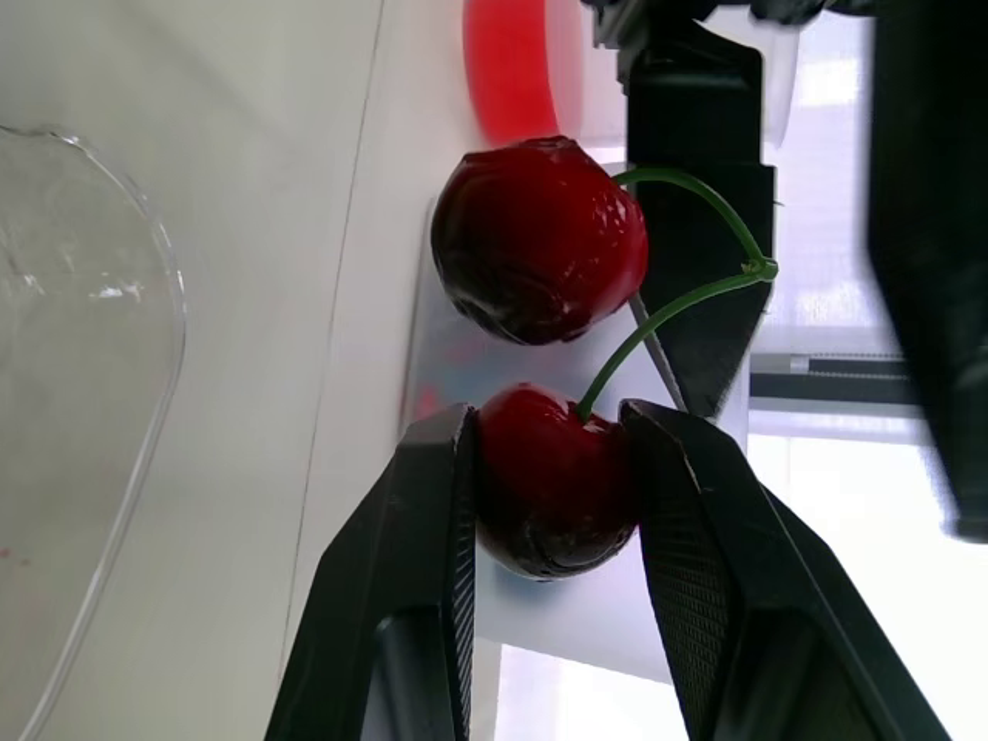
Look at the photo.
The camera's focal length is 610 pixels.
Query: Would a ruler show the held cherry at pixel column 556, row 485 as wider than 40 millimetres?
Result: No.
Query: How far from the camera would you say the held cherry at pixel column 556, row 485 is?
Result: 87 millimetres.
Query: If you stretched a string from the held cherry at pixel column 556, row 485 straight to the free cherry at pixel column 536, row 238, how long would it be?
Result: 36 millimetres.
